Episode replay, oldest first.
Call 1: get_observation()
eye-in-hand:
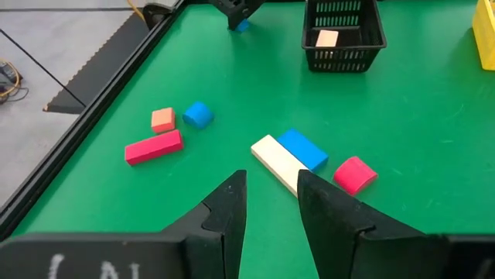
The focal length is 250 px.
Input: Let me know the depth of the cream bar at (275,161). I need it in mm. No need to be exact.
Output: ~290 mm
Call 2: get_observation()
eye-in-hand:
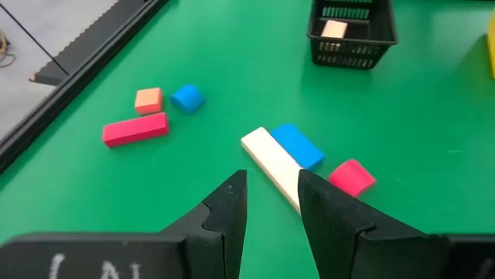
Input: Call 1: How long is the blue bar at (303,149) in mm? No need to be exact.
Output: ~61 mm
